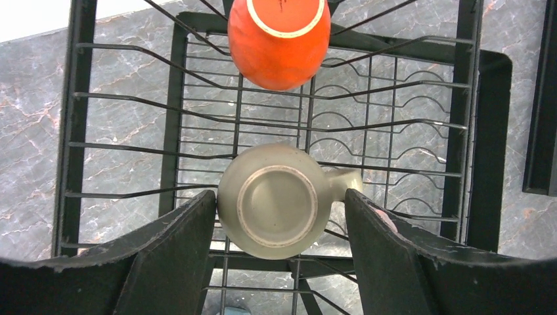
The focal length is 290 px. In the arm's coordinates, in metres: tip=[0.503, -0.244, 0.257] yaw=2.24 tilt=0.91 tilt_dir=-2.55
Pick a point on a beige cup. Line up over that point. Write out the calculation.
Beige cup: at (279, 193)
Spot straight below the gripper: (279, 193)
Error right in the image ≈ -0.001 m
Error up in the image ≈ 0.002 m
Image right, in the arm's axes = (cos(yaw), sin(yaw)) = (cos(2.24), sin(2.24)) = (-0.620, 0.784)
Image up, in the arm's axes = (-sin(yaw), cos(yaw)) = (-0.784, -0.620)
Move = error right × image right + error up × image up = -0.001 × (-0.620, 0.784) + 0.002 × (-0.784, -0.620) = (-0.001, -0.002) m
Goal = tip + move = (0.503, -0.244) + (-0.001, -0.002) = (0.502, -0.246) m
Length of the move = √((-0.001)² + (-0.002)²) = 0.002 m
Lined up already (within 0.02 m)? 0.002 < 0.02, so yes
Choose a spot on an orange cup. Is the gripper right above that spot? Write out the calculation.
Orange cup: at (279, 29)
Spot straight below the gripper: (279, 193)
Error right in the image ≈ 0.000 m
Error up in the image ≈ 0.080 m
Image right, in the arm's axes = (cos(yaw), sin(yaw)) = (cos(2.24), sin(2.24)) = (-0.620, 0.784)
Image up, in the arm's axes = (-sin(yaw), cos(yaw)) = (-0.784, -0.620)
Move = error right × image right + error up × image up = 0.000 × (-0.620, 0.784) + 0.080 × (-0.784, -0.620) = (-0.063, -0.050) m
Goal = tip + move = (0.503, -0.244) + (-0.063, -0.050) = (0.440, -0.294) m
Length of the move = √((-0.063)² + (-0.050)²) = 0.080 m
Lined up (within 0.02 m)? 0.080 ≥ 0.02, so no
